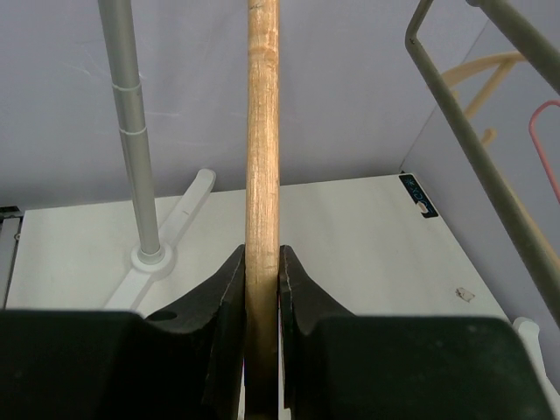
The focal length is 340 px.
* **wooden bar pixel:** column 262, row 131
